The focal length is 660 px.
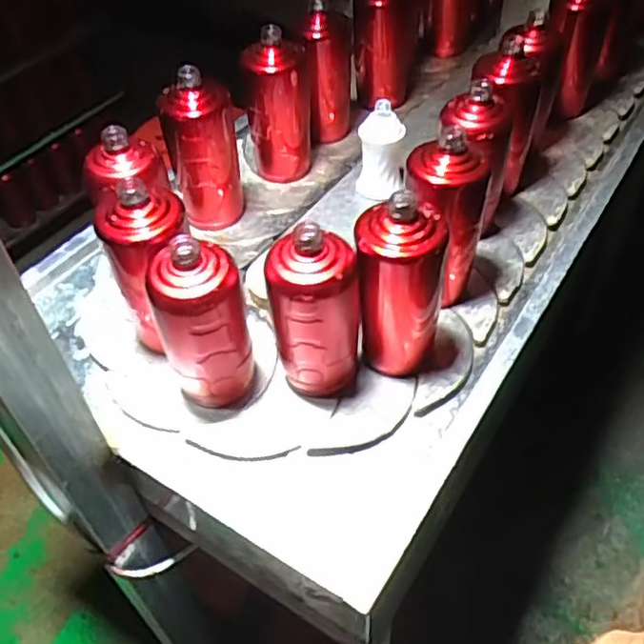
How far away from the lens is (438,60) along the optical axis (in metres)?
1.16

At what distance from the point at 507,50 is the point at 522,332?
0.34 m

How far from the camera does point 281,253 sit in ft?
1.86

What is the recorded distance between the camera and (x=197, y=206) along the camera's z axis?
2.839 ft

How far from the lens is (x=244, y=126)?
39.75 inches

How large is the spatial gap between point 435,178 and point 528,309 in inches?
7.41

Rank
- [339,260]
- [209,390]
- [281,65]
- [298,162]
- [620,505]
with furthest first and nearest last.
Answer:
[620,505], [298,162], [281,65], [209,390], [339,260]

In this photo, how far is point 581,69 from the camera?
1.05 metres

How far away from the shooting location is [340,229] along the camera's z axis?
84.8 centimetres

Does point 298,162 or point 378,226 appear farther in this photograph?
point 298,162

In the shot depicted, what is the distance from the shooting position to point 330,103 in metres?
1.01

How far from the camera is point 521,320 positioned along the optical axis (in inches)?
27.97

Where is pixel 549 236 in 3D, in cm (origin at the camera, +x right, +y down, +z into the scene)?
(28.5, -10.7, 83.4)

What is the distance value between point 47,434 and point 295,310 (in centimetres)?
22.7

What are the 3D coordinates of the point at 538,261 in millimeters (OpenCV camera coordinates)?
(261, -73, 802)

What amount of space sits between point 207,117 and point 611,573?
107.6cm

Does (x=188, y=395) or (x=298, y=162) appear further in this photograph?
(x=298, y=162)

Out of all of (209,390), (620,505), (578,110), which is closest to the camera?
(209,390)

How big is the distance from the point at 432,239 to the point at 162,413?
32.2 centimetres

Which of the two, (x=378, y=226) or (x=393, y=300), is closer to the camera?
(x=378, y=226)

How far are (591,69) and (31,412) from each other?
973mm

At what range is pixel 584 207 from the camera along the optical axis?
860 millimetres

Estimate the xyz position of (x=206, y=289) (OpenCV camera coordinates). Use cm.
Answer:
(-9.7, -2.8, 55.9)
